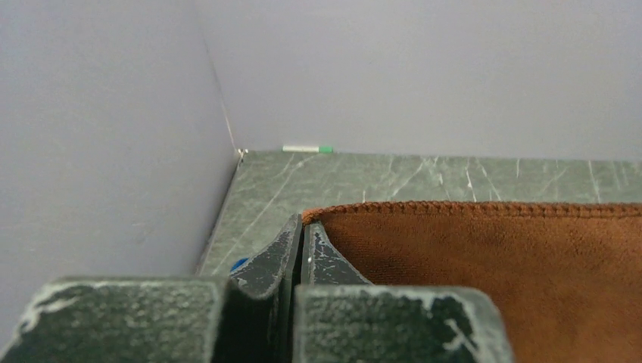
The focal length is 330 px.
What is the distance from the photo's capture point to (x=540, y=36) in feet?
1.817

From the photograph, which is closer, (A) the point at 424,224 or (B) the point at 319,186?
(A) the point at 424,224

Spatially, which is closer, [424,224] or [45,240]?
[424,224]

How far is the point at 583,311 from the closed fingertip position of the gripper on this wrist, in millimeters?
139

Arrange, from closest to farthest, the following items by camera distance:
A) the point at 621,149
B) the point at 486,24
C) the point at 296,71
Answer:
the point at 486,24, the point at 296,71, the point at 621,149

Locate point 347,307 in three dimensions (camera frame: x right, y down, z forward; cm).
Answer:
(0.3, 1.2, 3.3)

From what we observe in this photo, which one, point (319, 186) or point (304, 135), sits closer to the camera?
point (319, 186)

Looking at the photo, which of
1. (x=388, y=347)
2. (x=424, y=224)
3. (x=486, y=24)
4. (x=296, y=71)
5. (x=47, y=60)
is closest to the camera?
(x=388, y=347)

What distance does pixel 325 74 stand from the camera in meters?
0.647

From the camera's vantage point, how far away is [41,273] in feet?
0.992

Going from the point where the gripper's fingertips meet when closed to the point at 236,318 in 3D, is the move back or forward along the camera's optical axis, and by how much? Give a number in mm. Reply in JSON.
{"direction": "back", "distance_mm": 110}

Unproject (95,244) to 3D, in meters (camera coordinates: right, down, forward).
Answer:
(-0.253, 0.069, 0.365)

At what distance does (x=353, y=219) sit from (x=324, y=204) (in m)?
0.526

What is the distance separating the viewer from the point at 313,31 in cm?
59.1

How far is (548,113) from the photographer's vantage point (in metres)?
0.652

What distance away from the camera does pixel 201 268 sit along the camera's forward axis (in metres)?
0.581

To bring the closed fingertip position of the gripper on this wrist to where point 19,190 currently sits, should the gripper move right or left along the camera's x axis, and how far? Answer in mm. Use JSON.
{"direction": "left", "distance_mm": 254}

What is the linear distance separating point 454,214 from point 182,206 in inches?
20.14

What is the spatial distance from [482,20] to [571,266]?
21.07 inches

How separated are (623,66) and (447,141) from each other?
0.319m

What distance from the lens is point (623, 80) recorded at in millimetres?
592

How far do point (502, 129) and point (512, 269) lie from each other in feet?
2.101

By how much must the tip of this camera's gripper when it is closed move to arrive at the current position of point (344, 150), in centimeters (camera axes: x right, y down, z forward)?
(6.3, -9.5, 62.5)

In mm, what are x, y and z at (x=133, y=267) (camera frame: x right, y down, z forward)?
(-248, 111, 431)

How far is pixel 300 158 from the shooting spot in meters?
0.761

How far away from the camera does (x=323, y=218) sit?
13.5 cm

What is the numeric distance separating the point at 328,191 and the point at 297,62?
10.45 inches
